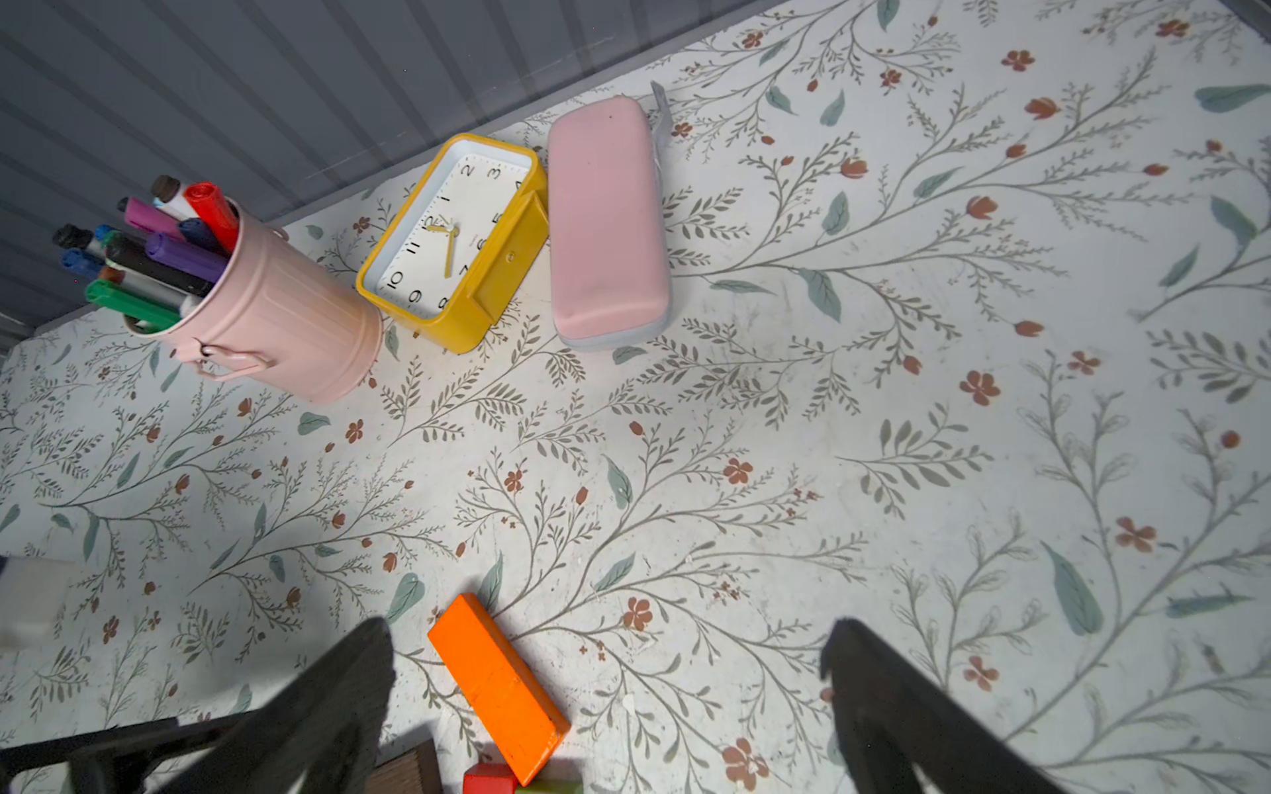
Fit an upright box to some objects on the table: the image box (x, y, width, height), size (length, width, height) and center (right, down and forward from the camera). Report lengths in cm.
pink pencil case: [548, 97, 123, 254], [16.5, 7.3, 4.6], [-1.5, -10.5, 30.1] cm

